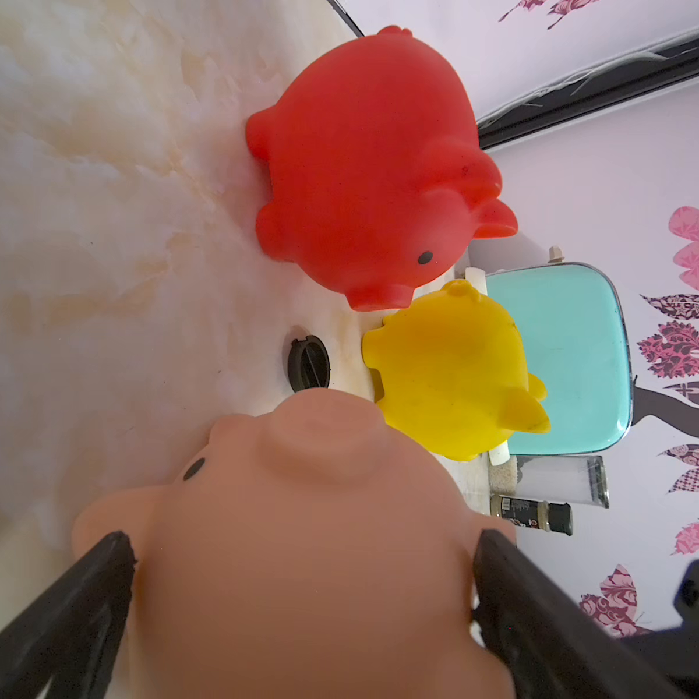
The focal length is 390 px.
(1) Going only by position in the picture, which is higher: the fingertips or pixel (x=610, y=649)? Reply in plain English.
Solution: In the picture, the fingertips appear higher than pixel (x=610, y=649).
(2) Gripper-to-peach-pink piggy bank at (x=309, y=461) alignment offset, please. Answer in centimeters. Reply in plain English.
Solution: For the TCP to aim directly at the peach-pink piggy bank at (x=309, y=461), the required in-plane correction is 0.3 cm to the right and 1.9 cm up.
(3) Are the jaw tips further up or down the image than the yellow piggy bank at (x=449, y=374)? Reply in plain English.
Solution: The jaw tips are further down in the image.
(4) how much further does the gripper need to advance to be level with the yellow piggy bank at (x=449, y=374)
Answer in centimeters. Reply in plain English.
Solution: The fingertips would come level with the yellow piggy bank at (x=449, y=374) after a forward move of 15.7 cm.
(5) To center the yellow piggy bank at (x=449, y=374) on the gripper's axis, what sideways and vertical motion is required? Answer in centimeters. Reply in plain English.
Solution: To center the yellow piggy bank at (x=449, y=374) on the tool axis, the gripper moves 10.0 cm to the right and 5.0 cm down.
